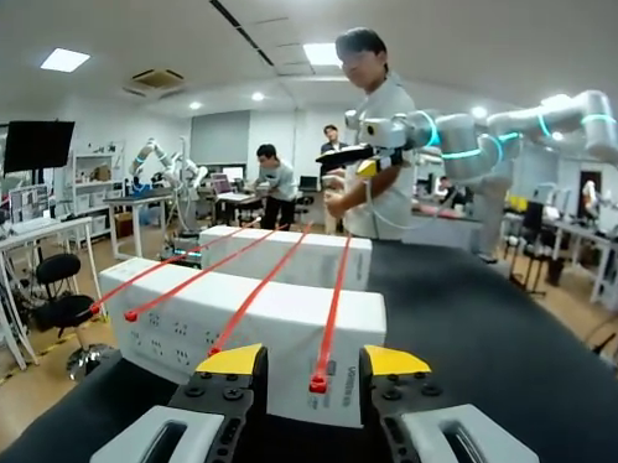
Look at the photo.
Need depth of the front-most strip at pixel (318, 383) from the camera.
That's 10 centimetres.
Out of point (174, 120) and point (183, 160), which is closer in?
Point (183, 160).
Say the depth of point (500, 225).
Roughly 226 centimetres.
So how far away from us is point (113, 284) in this picture?
Approximately 21 centimetres.
Farther one, point (201, 93) or point (154, 339)?
My answer is point (201, 93).
Distance of point (150, 157) from the lens?
Roughly 461 centimetres from the viewpoint.
